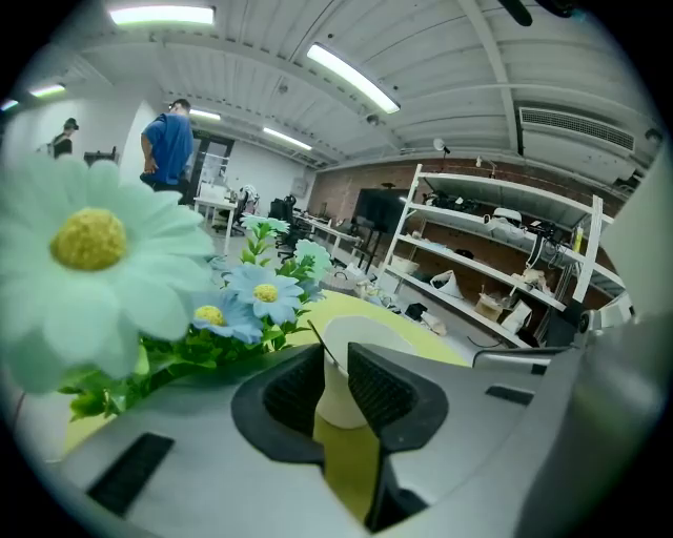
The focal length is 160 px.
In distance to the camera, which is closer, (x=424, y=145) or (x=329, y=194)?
(x=424, y=145)

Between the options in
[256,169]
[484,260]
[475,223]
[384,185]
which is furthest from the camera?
[256,169]

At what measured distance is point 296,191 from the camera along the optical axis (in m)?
5.99

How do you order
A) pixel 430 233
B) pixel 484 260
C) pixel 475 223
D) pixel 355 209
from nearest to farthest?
pixel 475 223 → pixel 484 260 → pixel 430 233 → pixel 355 209

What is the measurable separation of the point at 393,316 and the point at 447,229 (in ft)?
7.89

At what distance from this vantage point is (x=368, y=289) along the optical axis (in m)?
2.11

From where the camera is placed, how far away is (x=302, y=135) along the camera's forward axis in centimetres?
367.9

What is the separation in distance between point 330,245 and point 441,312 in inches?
127.50

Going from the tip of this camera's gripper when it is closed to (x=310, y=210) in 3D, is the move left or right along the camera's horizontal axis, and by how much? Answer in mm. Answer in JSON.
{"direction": "left", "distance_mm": 975}

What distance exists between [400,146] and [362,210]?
1.73 m

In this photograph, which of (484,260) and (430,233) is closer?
(484,260)

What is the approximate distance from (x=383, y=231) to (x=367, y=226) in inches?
15.85

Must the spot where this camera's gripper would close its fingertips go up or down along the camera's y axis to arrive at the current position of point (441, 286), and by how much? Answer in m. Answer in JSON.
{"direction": "down", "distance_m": 0.178}

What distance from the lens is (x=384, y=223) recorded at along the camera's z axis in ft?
8.82

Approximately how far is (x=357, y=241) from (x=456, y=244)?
1900mm

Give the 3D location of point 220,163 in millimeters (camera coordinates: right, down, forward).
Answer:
(-3951, -3572, 4223)

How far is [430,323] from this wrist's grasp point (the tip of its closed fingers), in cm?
196.0

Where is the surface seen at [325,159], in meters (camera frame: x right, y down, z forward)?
(-0.342, -3.803, 5.002)

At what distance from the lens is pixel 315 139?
3902 mm

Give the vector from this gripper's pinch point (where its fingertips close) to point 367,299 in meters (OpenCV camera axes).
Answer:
(0.386, 0.352, 1.791)

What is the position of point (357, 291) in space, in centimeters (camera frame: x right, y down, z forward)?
(28.6, 32.6, 206.8)

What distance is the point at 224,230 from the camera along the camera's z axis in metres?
3.75

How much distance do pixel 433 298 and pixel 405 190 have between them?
70.57 inches

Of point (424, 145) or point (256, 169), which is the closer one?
point (424, 145)

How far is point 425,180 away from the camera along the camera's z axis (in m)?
1.95

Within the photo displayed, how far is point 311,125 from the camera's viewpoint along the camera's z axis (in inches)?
125.39

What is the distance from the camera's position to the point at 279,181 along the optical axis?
18.096ft
